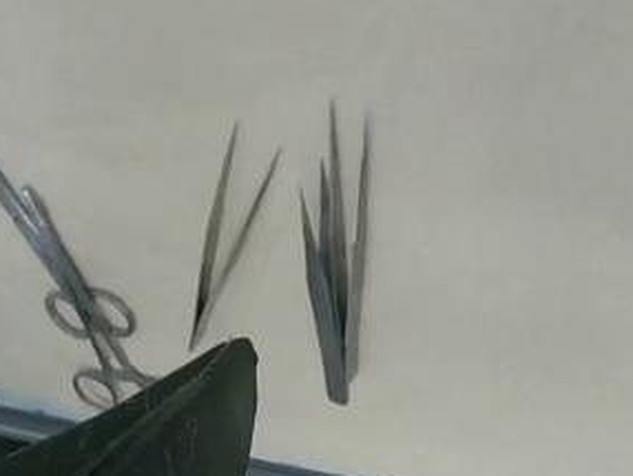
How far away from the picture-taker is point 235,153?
12.76 inches

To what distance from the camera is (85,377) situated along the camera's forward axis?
0.476 m

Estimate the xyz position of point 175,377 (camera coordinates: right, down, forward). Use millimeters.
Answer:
(-19, 20, 128)

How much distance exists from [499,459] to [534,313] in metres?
0.090

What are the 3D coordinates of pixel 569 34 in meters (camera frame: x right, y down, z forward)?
(0.069, -0.056, 0.232)

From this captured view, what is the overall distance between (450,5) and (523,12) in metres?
0.022

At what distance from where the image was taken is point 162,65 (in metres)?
0.315

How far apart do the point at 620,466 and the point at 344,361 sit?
0.120 meters

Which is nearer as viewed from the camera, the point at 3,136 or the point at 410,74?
the point at 410,74

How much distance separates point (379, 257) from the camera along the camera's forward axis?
32.1cm

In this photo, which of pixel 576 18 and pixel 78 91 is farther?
pixel 78 91

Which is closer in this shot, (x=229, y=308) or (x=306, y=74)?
(x=306, y=74)

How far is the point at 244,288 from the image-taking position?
36.9 cm

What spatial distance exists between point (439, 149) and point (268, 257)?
100mm

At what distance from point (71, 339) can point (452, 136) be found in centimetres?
26.5

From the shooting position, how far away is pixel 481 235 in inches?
11.46

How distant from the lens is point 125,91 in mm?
332

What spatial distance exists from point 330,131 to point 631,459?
17.1cm

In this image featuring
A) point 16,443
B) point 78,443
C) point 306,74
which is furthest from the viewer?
point 16,443

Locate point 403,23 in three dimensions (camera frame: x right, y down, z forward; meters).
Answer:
(0.026, -0.063, 0.257)

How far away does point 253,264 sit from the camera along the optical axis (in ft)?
1.173

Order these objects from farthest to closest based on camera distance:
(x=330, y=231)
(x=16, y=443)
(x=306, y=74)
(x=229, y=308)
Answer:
(x=16, y=443) > (x=229, y=308) > (x=330, y=231) > (x=306, y=74)

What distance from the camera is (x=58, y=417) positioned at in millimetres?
528
